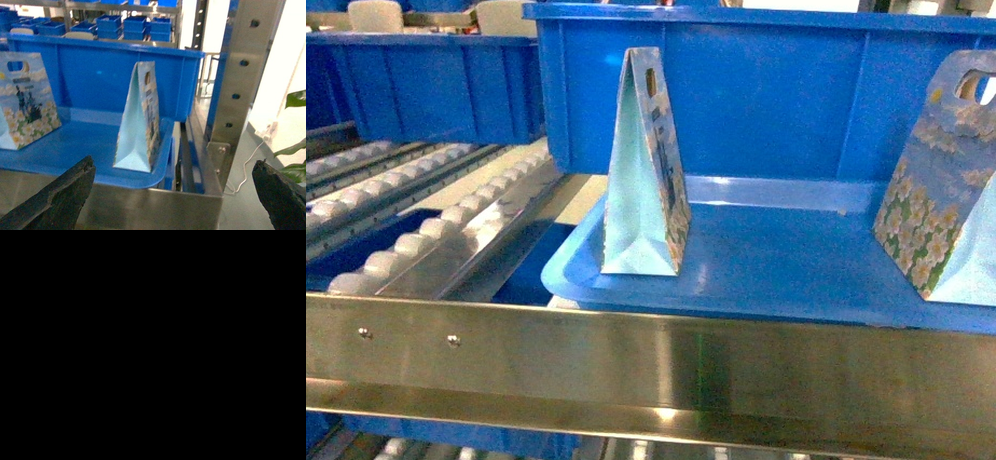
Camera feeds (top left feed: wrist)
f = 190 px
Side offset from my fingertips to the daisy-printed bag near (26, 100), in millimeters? left 244 millimeters
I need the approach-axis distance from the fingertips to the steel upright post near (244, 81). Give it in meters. about 0.195 meters
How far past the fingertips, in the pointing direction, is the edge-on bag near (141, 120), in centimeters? about 15.7 centimeters
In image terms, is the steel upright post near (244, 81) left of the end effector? no
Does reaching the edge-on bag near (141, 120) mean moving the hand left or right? left
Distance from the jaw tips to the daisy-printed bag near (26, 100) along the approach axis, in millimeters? about 225 millimeters
